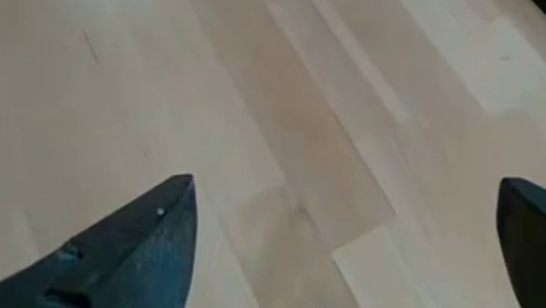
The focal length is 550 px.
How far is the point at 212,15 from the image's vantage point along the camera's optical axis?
1.246ft

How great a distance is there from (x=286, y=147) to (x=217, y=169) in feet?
0.144

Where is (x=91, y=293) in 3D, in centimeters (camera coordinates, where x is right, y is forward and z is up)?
(-2.0, 6.3, -1.5)

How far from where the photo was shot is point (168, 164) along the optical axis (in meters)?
0.327

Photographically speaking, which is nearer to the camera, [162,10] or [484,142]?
[484,142]

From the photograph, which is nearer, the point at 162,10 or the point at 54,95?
the point at 54,95

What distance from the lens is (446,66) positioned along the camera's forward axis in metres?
0.371

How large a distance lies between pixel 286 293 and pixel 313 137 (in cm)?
9.7

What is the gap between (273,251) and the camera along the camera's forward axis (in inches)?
12.03

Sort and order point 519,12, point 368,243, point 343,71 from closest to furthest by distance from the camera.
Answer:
point 368,243 < point 343,71 < point 519,12

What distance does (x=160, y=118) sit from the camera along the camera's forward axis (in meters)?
0.341

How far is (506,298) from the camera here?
30.0cm

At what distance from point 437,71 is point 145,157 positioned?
0.662 ft

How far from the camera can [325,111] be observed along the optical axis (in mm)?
349

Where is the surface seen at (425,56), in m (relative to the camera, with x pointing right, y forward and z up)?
(0.107, 0.374, 0.069)

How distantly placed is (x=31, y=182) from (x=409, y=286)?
21.9 cm

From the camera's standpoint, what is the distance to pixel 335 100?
0.353 metres

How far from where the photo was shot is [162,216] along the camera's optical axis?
3.32 inches

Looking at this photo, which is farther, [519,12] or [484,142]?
[519,12]

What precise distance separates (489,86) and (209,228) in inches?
8.30

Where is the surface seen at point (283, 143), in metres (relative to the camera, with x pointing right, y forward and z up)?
(0.007, 0.337, 0.007)

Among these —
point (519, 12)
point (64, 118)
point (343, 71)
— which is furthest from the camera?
point (519, 12)

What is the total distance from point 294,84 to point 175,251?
0.277 metres
